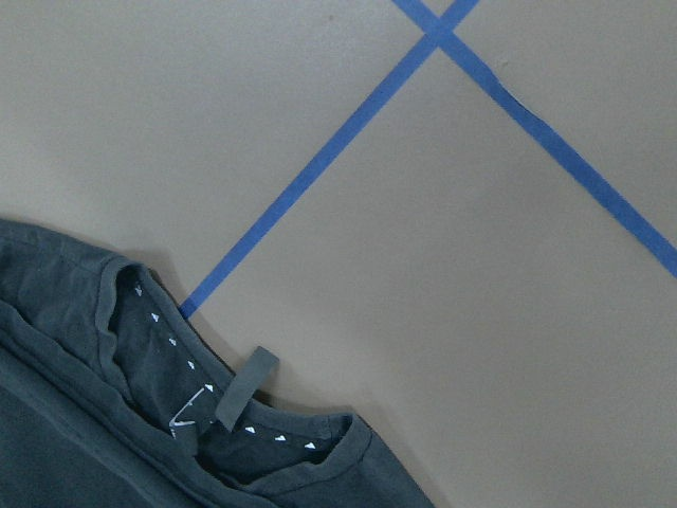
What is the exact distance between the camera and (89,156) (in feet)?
1.069

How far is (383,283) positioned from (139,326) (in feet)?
0.543

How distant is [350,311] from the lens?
0.294 metres

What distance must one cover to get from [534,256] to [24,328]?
0.335 m

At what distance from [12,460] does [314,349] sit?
24.5 cm

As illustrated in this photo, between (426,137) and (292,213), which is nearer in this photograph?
(426,137)

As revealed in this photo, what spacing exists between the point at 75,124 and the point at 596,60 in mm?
316

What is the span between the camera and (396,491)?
0.935ft

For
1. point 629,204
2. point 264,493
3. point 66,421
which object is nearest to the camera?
point 629,204

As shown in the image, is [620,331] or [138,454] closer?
[620,331]

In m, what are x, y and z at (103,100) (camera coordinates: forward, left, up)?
(0.321, 0.155, 0.100)

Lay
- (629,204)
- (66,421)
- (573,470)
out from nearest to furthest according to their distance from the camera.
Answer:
1. (629,204)
2. (573,470)
3. (66,421)

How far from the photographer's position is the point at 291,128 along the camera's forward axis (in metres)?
0.292

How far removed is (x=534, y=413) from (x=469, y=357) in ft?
0.153

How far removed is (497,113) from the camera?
0.857ft

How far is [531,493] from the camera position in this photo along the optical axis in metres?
0.279

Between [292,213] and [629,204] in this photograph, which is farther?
[292,213]

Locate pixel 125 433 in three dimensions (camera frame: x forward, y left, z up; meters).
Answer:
(0.325, 0.143, -0.120)

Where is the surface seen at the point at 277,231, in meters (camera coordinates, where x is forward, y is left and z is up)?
(0.300, 0.038, 0.013)

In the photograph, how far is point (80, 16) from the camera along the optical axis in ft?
1.051

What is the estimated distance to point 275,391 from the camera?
311 millimetres

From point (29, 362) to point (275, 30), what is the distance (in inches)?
11.01

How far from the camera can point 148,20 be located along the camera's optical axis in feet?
1.013
